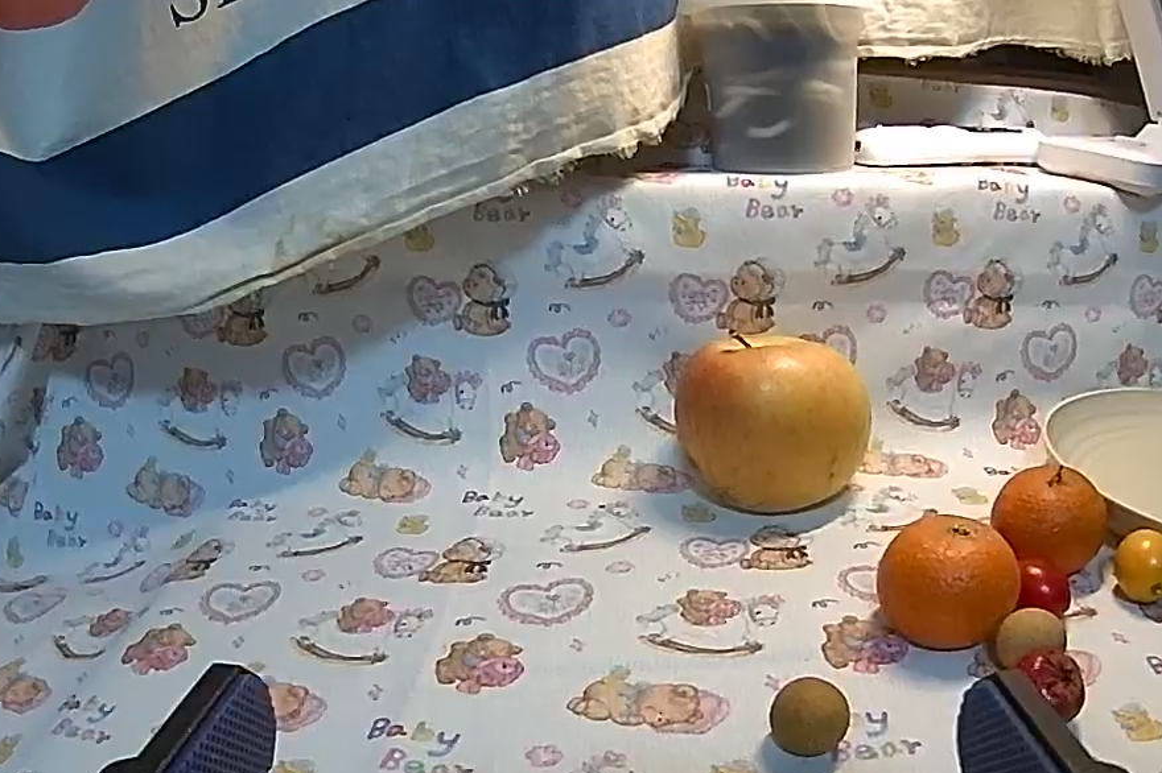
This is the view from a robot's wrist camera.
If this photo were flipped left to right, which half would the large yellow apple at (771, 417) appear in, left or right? left
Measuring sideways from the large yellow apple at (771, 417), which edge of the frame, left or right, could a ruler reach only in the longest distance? left
